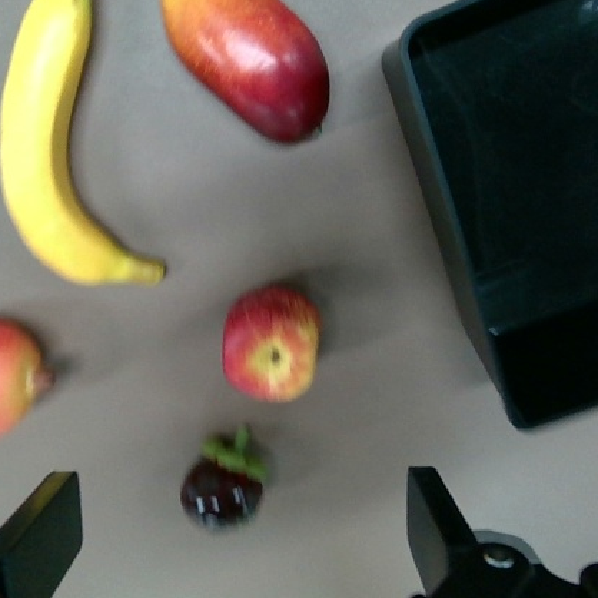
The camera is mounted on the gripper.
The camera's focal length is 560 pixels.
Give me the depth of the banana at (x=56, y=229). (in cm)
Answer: 34.5 cm.
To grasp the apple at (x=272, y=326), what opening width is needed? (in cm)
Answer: Best guess: 5.9 cm.
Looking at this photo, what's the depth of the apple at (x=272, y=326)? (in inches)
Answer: It's 13.6 in away.
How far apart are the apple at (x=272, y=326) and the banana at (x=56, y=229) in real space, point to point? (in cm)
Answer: About 14.8 cm.
